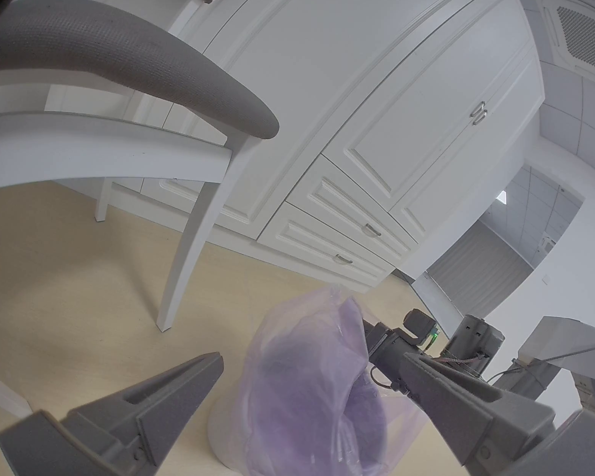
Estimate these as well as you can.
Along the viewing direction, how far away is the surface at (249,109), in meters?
~0.146 meters
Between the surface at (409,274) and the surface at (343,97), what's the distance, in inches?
~93.1 inches
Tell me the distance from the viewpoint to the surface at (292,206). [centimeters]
~64.9 centimeters
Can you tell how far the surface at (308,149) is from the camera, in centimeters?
~54.7 centimeters
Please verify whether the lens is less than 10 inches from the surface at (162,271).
Nope
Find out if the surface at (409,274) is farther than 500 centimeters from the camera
Nope
